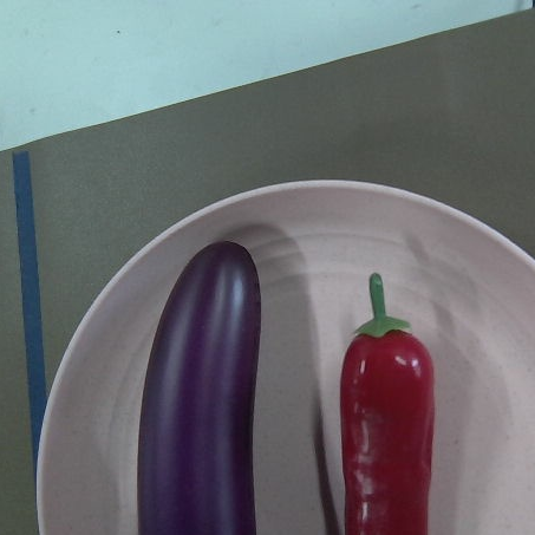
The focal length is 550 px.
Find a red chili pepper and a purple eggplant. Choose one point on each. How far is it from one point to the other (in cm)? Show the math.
Red chili pepper: at (387, 371), depth ≈ 19.6 cm
Purple eggplant: at (196, 508), depth ≈ 19.2 cm
Gap in the image plane ≈ 8.2 cm
Depth gap = 19.6 - 19.2 = 0.4 cm
Straight-line distance = √(gap in the image plane² + depth gap²) = √(8.2² + 0.4²) = 8.2 cm
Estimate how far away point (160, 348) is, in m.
0.207
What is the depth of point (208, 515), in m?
0.192
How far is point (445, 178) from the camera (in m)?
0.223
